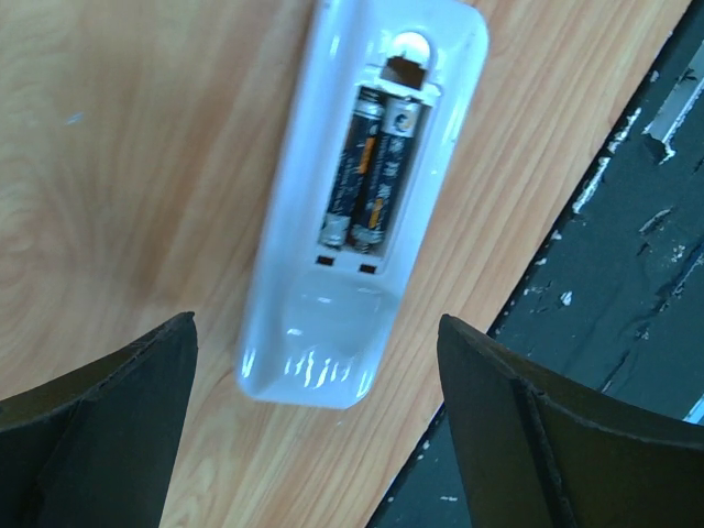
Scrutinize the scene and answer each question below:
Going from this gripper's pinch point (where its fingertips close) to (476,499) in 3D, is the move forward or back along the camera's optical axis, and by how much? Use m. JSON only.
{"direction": "back", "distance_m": 0.034}

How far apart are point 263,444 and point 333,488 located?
0.04 m

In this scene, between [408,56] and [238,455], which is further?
[238,455]

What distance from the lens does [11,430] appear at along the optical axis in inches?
2.30

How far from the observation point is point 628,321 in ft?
0.67

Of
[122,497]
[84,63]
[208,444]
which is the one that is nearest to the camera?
[122,497]

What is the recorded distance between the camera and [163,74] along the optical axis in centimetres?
13.0

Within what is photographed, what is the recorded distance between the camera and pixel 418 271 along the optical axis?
174mm

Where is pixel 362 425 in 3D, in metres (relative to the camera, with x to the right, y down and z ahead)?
(0.004, 0.066, 0.194)

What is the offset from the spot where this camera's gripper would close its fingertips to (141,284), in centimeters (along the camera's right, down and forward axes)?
(-5.7, -1.2, 0.1)

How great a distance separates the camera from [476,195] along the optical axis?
169mm

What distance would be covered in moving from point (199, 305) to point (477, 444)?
9.7cm

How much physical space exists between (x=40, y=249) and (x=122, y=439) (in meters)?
0.08

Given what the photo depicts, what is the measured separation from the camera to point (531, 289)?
0.19m

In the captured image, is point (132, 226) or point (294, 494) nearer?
point (132, 226)

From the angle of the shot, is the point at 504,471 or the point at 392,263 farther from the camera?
the point at 392,263

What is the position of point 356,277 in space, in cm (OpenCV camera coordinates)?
(0.1, 0.4, 14.5)

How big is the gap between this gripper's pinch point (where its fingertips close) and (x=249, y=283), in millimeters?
28

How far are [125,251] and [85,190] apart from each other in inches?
0.85

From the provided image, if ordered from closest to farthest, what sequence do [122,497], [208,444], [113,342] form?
[122,497], [113,342], [208,444]

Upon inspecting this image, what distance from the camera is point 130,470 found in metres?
0.09

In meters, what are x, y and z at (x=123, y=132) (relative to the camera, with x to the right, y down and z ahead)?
(-0.066, -0.038, 0.133)

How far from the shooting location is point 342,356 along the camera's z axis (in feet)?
0.51

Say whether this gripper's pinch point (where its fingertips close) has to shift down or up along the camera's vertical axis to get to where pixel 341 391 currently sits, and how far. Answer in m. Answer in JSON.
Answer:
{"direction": "down", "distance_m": 0.025}

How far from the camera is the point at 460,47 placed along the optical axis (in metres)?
0.13

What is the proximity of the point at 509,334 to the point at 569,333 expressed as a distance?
0.087ft
